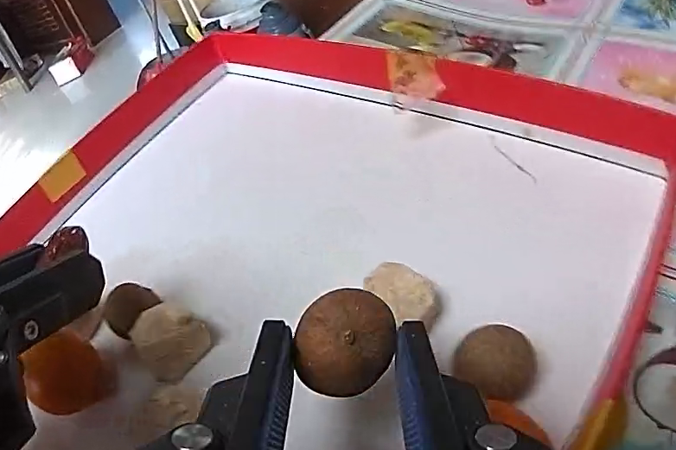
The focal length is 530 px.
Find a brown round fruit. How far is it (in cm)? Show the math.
Position in the image: (347, 332)
Edges: (345, 288), (345, 396)
Span in pixels = 396 − 288 = 108 px
Real span ≈ 2.5 cm
Distance from the camera = focal length × real span ÷ span in pixels = 530 × 2.5 ÷ 108 = 12.3 cm
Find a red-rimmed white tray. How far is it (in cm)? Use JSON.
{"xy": [264, 169], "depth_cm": 24.1}
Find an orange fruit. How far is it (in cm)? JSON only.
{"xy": [63, 371], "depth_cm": 15.6}
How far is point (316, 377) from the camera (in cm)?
11.3
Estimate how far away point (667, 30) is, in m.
0.246
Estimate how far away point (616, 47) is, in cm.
24.9
